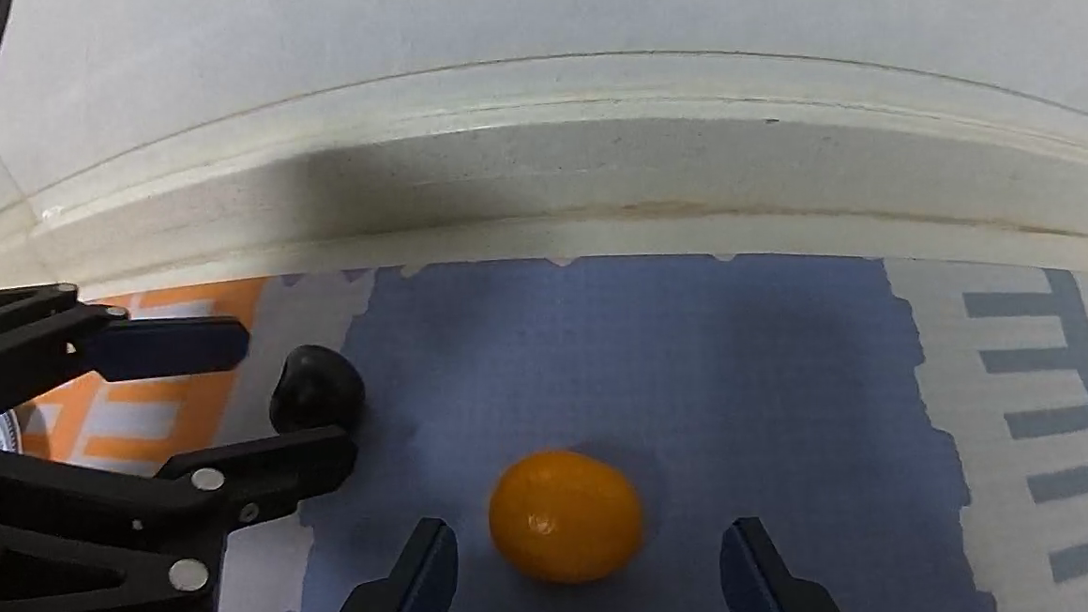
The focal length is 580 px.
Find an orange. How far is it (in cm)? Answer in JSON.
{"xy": [566, 514], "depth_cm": 12.2}
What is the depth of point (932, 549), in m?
0.13
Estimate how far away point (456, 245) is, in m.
0.21
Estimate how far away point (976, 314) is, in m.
0.18
